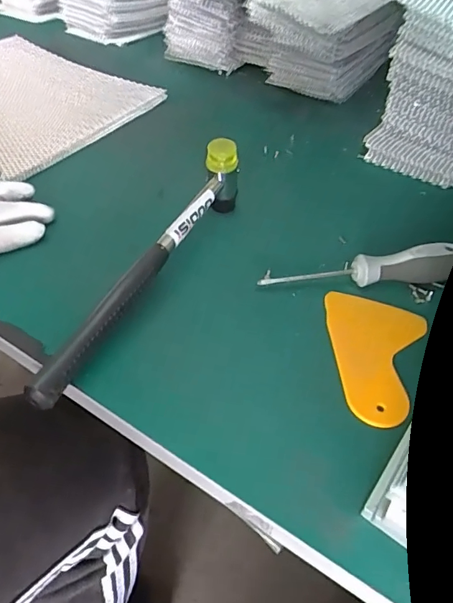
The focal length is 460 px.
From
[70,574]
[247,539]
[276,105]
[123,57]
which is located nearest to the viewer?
[70,574]

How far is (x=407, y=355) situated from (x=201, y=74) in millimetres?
484

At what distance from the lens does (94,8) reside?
25.25 inches

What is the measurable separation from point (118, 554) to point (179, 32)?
24.92 inches

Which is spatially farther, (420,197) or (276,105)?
(276,105)

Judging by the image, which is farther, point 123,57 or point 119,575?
point 123,57

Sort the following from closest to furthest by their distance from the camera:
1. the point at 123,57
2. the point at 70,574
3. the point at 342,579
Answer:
the point at 342,579
the point at 70,574
the point at 123,57

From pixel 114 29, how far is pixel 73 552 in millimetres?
659

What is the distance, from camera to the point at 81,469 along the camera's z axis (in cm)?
43.1

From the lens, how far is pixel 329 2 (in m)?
0.482

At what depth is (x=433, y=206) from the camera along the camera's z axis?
0.433 meters

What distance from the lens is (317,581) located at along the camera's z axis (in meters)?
0.806

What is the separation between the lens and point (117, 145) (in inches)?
19.12

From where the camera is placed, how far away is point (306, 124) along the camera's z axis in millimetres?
529

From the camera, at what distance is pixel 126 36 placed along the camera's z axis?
0.653 metres

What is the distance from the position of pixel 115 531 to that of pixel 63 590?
0.254ft

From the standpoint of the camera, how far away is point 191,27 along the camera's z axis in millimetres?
600

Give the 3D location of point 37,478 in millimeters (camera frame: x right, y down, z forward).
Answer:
(-168, 158, 407)

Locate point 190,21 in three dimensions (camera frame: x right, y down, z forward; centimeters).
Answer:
(-4.8, -36.6, 60.0)

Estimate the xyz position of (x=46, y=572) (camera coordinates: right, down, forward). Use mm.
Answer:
(-163, 246, 416)

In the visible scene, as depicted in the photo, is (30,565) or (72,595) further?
(72,595)

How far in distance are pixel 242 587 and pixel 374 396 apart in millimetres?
715

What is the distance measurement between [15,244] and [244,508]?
0.254 metres
